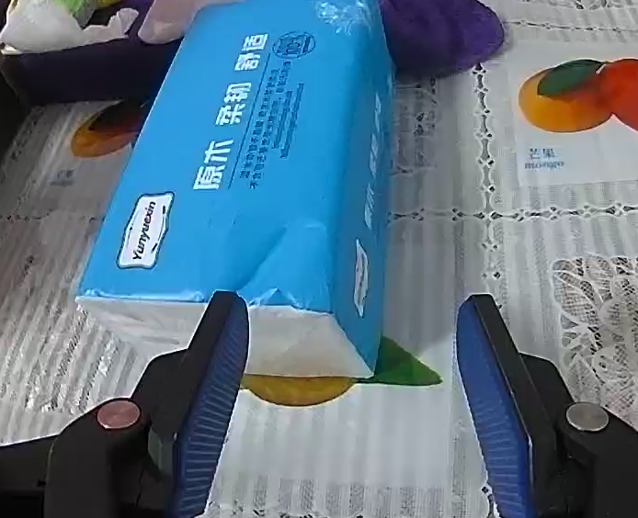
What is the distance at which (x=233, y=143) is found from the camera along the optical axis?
0.184 meters

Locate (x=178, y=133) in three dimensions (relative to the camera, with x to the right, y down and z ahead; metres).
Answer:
(-0.051, -0.044, 0.195)

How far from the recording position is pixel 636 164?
8.23 inches

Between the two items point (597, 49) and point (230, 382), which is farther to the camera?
point (597, 49)

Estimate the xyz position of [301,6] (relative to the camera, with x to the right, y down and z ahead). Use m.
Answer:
(-0.008, -0.104, 0.218)

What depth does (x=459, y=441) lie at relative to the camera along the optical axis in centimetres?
17.4

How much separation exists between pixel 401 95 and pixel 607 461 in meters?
0.220

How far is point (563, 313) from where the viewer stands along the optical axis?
186 millimetres

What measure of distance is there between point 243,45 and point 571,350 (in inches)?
6.65

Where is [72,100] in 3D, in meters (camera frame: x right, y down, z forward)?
(-0.158, -0.094, 0.323)

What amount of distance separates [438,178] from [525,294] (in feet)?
0.209

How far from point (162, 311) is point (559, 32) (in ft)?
0.782

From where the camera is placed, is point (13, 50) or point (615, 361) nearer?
point (615, 361)

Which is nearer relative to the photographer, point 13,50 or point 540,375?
point 540,375

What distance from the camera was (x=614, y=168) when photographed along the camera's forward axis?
0.692 ft

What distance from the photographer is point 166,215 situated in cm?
17.5

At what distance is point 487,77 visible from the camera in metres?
0.253

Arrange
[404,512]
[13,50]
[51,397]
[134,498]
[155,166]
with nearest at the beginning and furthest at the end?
[134,498], [404,512], [155,166], [51,397], [13,50]

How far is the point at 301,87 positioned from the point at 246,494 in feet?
0.466

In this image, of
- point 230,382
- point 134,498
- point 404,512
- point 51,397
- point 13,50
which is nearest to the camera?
point 134,498

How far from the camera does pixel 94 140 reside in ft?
0.982

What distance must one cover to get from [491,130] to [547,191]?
0.041m

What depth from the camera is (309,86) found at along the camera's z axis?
192mm
